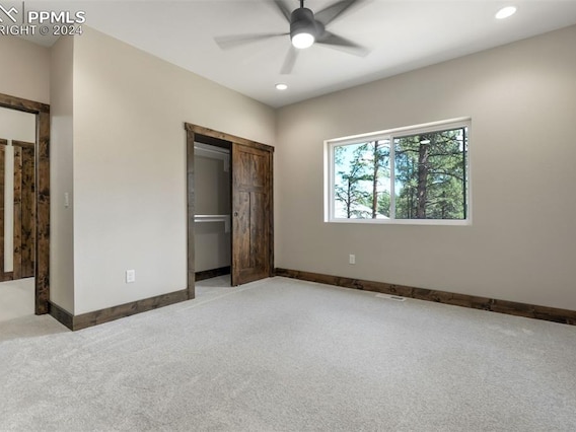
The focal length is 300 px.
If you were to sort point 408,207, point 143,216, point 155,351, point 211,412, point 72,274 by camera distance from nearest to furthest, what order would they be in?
point 211,412 → point 155,351 → point 72,274 → point 143,216 → point 408,207

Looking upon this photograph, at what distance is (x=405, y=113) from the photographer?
3.79m

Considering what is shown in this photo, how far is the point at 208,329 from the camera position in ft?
8.83

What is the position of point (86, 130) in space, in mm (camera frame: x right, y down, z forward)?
(-1877, -798, 2775)

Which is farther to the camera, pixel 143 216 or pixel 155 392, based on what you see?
pixel 143 216

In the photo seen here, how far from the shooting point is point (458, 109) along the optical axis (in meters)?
3.43

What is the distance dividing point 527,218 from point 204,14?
11.9 ft

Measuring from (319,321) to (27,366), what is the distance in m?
2.23

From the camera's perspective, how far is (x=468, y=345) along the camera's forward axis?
93.5 inches

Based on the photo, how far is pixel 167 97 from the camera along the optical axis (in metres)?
3.45

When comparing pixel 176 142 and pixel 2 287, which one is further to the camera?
pixel 2 287

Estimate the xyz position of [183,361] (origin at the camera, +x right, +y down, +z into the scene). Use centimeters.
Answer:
(-73, 101, 208)

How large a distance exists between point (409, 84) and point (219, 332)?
3.56 metres

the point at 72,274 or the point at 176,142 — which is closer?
the point at 72,274

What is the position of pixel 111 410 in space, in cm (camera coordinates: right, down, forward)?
(-92, 101, 156)

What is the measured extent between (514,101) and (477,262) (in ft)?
5.57

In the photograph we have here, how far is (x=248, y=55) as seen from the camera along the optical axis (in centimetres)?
331

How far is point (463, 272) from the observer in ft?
11.2

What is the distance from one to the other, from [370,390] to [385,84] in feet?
11.7

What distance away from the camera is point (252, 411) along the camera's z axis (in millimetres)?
1558

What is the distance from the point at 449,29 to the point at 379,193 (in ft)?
6.39

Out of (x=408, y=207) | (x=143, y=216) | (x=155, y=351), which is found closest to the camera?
(x=155, y=351)

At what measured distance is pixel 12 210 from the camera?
15.3 ft
